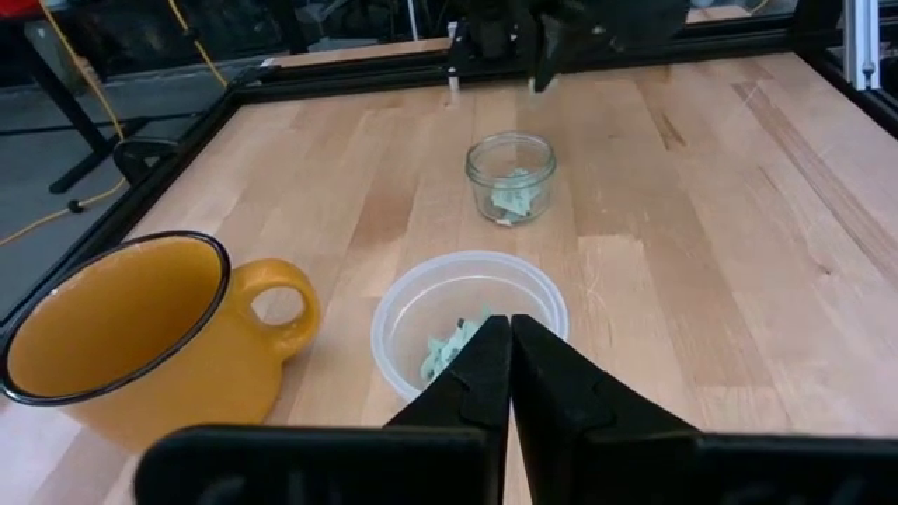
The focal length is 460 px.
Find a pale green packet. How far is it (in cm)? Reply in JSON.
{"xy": [441, 349], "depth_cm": 28.8}
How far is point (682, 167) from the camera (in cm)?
40.2
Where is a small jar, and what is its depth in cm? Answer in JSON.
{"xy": [510, 169], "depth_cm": 37.8}
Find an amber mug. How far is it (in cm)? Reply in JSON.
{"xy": [142, 348], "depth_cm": 28.3}
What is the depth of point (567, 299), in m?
0.316
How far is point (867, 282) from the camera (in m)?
0.290
